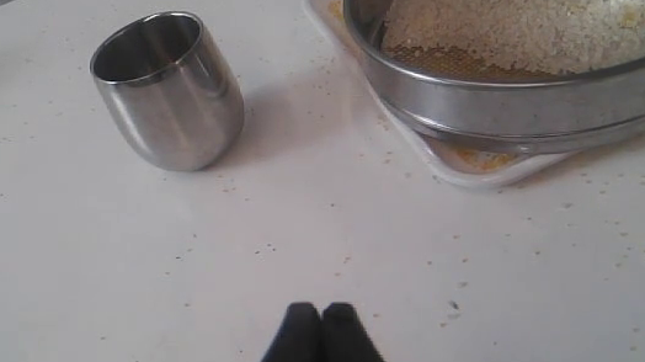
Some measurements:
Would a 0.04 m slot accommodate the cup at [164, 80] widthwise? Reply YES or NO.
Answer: NO.
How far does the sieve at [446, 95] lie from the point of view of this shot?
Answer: I'd estimate 0.280 m.
